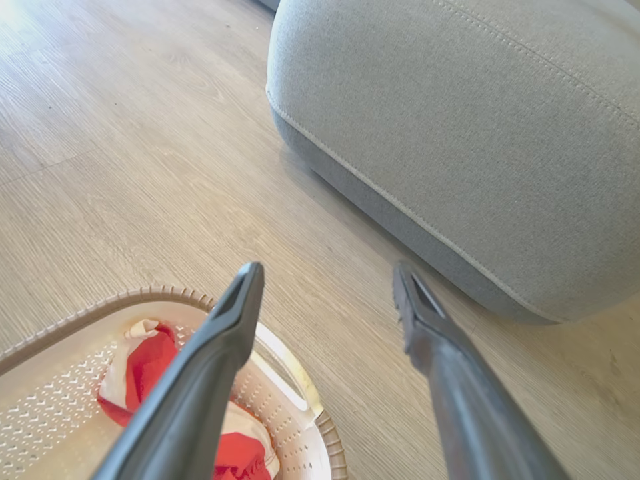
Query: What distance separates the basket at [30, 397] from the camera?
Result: 24.2 cm
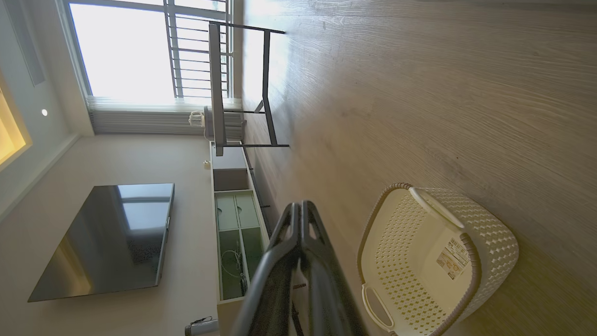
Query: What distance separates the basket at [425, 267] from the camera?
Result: 55.6 cm
